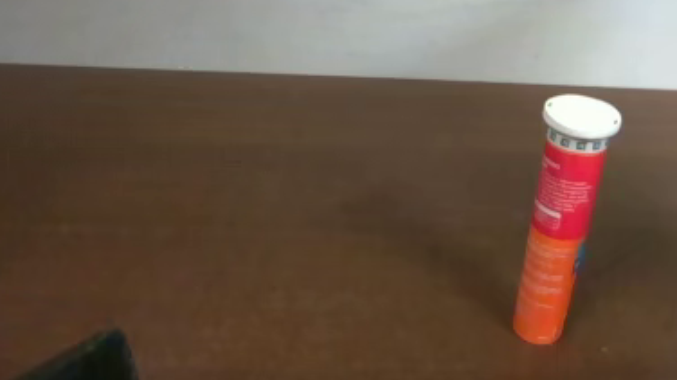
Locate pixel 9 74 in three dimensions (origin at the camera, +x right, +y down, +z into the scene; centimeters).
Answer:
(-33.2, -11.9, 64.1)

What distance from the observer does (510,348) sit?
1.028 ft

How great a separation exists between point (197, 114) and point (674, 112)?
0.465 metres

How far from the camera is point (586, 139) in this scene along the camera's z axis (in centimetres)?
23.6

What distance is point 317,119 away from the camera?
1.782ft

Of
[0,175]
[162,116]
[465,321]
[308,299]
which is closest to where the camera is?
[465,321]

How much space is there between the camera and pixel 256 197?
0.443m

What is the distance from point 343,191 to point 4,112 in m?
0.335

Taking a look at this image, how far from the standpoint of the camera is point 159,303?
1.171 feet

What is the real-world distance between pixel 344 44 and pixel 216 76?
138 millimetres

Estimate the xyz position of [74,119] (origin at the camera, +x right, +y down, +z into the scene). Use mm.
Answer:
(-231, -64, 553)

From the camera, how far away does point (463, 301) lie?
1.127 ft

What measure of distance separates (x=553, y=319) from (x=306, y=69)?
0.408 m

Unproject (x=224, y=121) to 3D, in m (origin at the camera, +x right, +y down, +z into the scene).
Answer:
(-0.101, -0.062, 0.543)

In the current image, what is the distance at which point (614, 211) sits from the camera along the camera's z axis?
0.410 meters

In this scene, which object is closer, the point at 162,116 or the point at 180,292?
the point at 180,292

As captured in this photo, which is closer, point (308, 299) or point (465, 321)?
point (465, 321)

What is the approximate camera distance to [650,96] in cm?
57.6

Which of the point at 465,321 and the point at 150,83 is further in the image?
the point at 150,83

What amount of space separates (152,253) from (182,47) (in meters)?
0.307

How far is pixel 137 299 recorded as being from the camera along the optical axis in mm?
361

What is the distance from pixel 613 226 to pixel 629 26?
0.898 feet

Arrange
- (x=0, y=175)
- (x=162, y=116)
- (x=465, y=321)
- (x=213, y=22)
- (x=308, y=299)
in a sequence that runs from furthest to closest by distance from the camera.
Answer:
(x=213, y=22)
(x=162, y=116)
(x=0, y=175)
(x=308, y=299)
(x=465, y=321)
